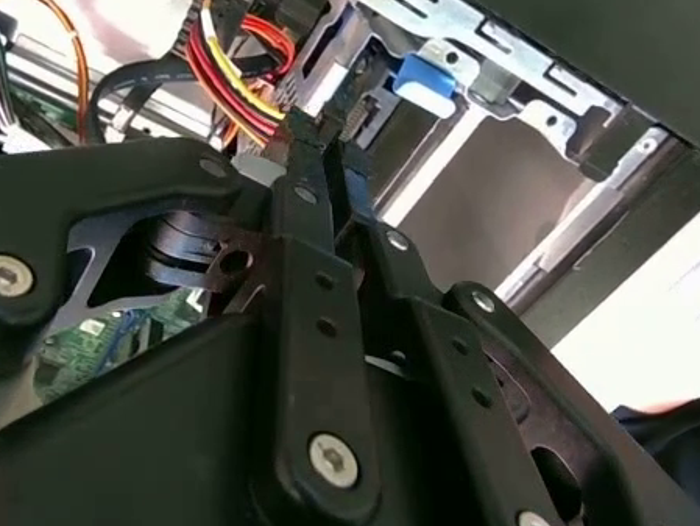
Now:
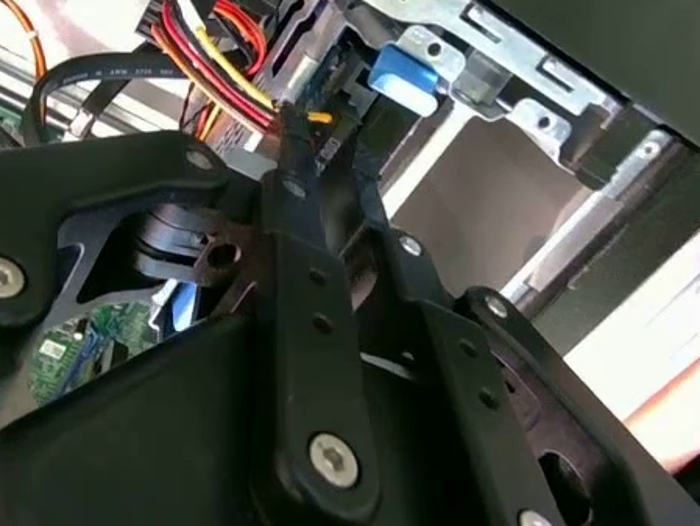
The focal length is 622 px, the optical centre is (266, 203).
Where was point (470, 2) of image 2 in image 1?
[483, 19]
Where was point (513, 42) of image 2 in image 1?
[522, 53]
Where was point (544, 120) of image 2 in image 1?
[552, 119]
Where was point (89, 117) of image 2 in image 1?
[130, 113]
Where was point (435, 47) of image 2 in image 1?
[453, 56]
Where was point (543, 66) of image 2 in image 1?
[549, 73]
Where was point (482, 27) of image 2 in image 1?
[494, 40]
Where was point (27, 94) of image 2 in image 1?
[70, 90]
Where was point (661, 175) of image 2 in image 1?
[658, 168]
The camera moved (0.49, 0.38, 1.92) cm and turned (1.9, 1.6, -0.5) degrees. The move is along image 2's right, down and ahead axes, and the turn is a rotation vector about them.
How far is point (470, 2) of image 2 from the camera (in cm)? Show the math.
Same point in image 1: (483, 19)
Lens distortion: small
Corrected for the turn = (483, 19) rotated by (-1.9, -1.6, 0.5) degrees = (463, 45)
Disparity in y = 45 - 2 = 43 px
Pixels from centre = 45 - 203 = -158 px
Depth = (focal length × move down - pixels from centre × move ahead) / disparity = (622 × 0.38 - (-158) × 1.92) / 43 = (236.36 - (-303.36)) / 43 = 539.72 / 43 = 12.6 cm
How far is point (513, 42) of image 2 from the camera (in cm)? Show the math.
Same point in image 1: (522, 53)
Lens distortion: small
Corrected for the turn = (522, 53) rotated by (-1.9, -1.6, 0.5) degrees = (501, 78)
Disparity in y = 78 - 42 = 36 px
Pixels from centre = 78 - 203 = -125 px
Depth = (focal length × move down - pixels from centre × move ahead) / disparity = (622 × 0.38 - (-125) × 1.92) / 36 = (236.36 - (-240)) / 36 = 476.36 / 36 = 13.2 cm
